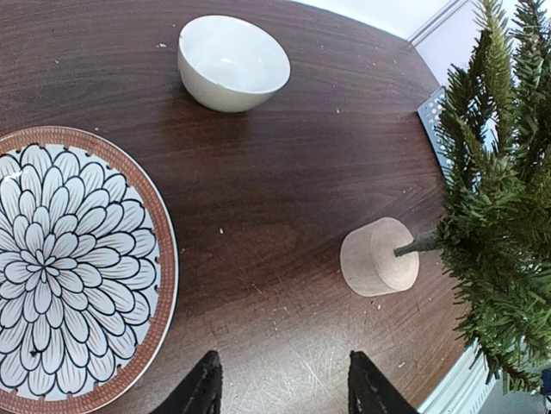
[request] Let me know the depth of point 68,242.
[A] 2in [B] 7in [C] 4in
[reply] [B] 7in
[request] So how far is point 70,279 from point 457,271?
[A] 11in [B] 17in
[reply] [A] 11in
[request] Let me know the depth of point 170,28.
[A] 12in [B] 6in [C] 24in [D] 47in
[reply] [A] 12in
